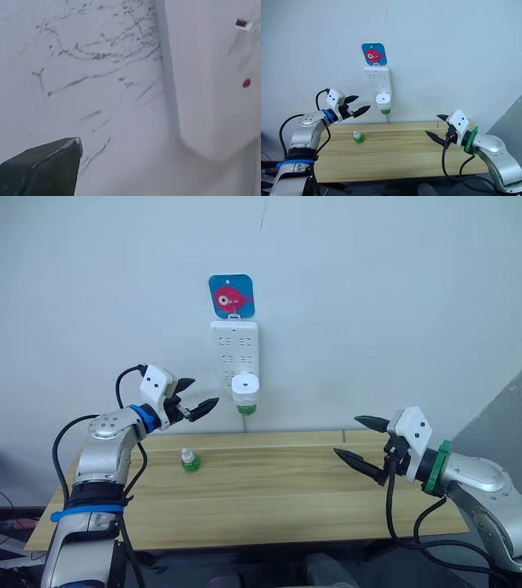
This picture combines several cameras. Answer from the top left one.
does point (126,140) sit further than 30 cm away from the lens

no

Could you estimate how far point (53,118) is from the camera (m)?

Looks like 0.136 m.

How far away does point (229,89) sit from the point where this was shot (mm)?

Close to 153 mm.

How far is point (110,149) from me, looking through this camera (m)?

Around 0.154 m.

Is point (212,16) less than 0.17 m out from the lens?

yes

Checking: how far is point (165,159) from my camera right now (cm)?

Point (165,159) sits about 17.4 cm away.

